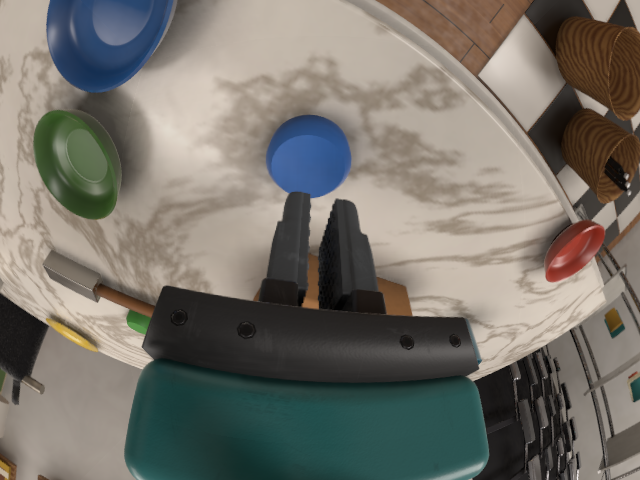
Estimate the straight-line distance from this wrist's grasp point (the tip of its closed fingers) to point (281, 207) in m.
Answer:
0.07

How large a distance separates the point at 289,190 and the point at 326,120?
0.05m

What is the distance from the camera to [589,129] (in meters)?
0.72

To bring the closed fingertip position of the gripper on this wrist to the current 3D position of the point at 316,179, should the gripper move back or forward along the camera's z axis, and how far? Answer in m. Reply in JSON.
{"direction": "forward", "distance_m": 0.020}

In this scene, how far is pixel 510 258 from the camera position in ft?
0.79

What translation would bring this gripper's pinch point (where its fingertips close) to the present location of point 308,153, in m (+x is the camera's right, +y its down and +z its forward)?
(-0.004, -0.040, 0.008)

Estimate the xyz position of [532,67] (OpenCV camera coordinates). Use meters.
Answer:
(0.964, -0.782, 0.708)

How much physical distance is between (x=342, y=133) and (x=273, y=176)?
48mm

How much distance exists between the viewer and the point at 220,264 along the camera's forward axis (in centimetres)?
24.3

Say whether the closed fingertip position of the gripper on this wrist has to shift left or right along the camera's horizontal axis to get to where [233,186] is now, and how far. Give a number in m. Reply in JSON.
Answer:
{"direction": "left", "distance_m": 0.060}

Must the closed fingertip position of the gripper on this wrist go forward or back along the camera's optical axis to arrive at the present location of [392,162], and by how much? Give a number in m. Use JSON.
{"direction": "forward", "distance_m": 0.035}

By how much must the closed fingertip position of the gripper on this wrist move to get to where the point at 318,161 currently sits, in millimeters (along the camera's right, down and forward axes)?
(2, -37, 12)

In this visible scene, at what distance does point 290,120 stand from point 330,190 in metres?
0.05

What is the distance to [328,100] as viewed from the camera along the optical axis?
0.14 m

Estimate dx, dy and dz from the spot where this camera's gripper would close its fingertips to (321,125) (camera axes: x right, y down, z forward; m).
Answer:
(0.003, -0.055, 0.003)

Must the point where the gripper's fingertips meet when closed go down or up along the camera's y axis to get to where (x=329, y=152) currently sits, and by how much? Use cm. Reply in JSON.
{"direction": "up", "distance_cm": 4.1}

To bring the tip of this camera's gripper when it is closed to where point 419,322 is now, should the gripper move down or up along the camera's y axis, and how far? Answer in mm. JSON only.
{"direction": "down", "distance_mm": 32}

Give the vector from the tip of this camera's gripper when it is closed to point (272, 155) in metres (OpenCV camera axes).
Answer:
(-0.024, -0.040, 0.009)

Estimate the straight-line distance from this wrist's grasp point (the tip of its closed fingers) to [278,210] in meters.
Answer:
0.07

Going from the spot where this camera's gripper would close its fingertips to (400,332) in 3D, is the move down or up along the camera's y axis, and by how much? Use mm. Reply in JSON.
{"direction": "down", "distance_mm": 34}
